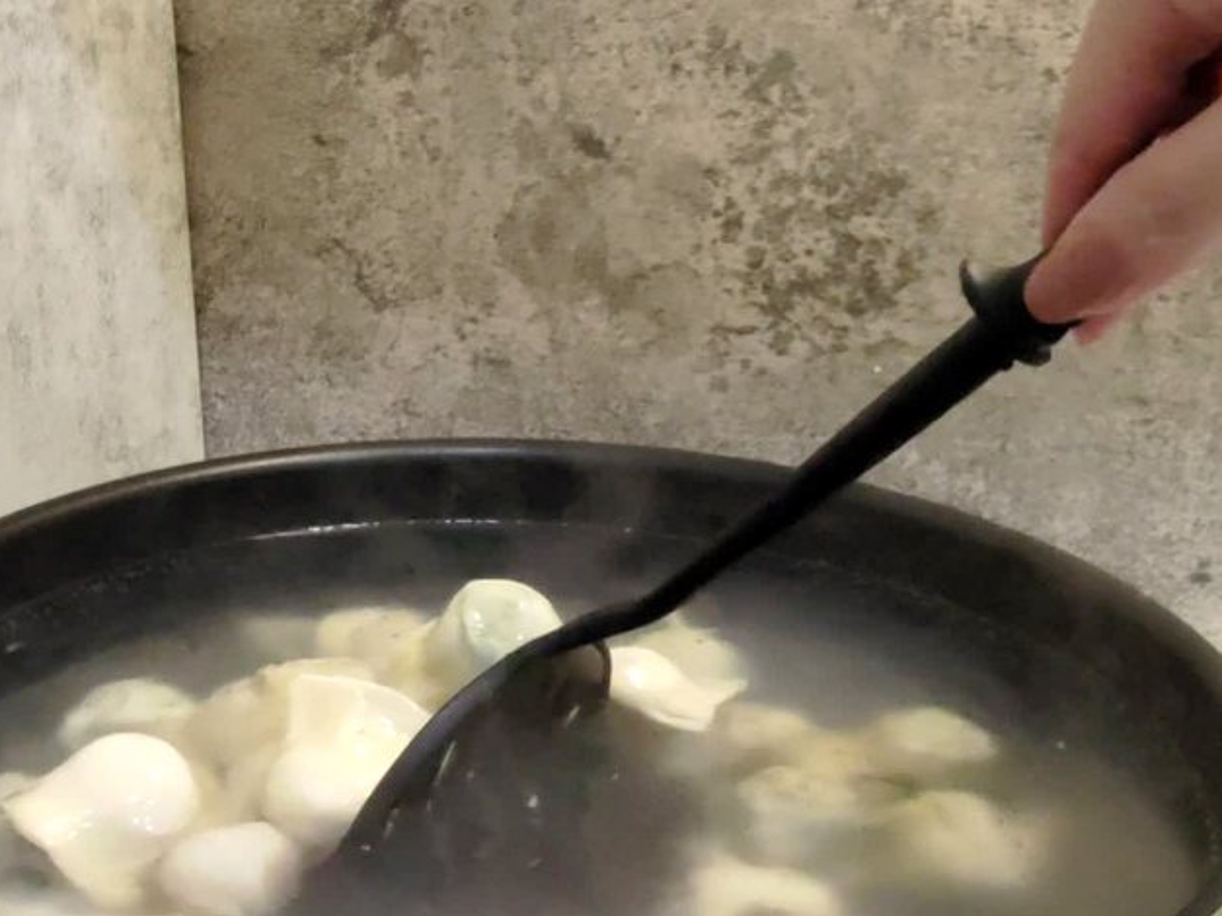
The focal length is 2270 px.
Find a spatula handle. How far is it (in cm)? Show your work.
Pixel: (889, 421)
Edge pixels: (642, 614), (1033, 266)
Apparent size = sqrt((1033 - 642)^2 + (614 - 266)^2) = 523 px
Actual size ≈ 10.0 cm
Distance = focal length * actual size / apparent size = 2270 * 10.0 / 523 = 43.4 cm
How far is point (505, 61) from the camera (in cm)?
64.0
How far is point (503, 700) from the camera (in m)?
0.509
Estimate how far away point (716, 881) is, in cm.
47.6
